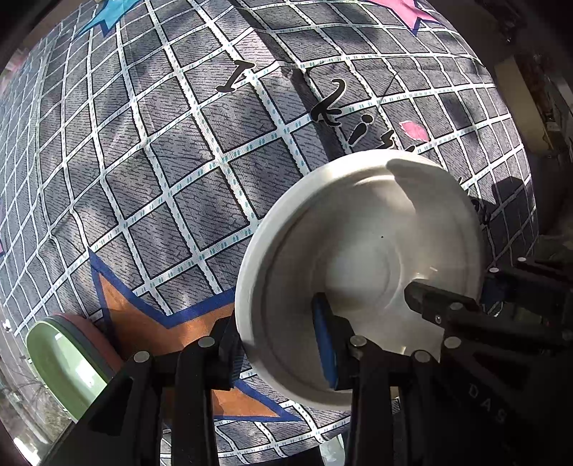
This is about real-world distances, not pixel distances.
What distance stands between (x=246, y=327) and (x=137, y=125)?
0.592 feet

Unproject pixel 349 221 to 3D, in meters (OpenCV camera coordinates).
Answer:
(0.036, -0.012, 0.116)

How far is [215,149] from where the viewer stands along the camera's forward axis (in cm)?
14.4

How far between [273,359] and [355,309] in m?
0.065

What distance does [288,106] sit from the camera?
14.0 cm

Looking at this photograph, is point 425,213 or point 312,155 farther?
point 312,155

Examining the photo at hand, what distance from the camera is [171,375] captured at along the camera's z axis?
66mm

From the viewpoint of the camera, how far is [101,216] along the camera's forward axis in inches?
5.67

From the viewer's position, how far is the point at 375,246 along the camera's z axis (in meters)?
0.129

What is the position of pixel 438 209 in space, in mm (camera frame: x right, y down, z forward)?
(86, -19, 98)

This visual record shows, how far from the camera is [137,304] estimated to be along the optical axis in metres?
0.155

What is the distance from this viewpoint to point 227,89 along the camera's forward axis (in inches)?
5.40

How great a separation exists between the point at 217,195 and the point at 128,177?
0.083 meters

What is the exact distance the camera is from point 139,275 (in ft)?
0.500

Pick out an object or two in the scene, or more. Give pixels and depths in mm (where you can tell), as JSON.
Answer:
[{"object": "green plate", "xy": [61, 358]}, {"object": "white plate", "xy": [361, 251], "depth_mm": 129}, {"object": "checked tablecloth", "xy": [172, 154], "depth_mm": 143}]

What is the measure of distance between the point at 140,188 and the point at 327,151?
5.76 inches

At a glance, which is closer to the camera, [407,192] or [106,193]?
[407,192]
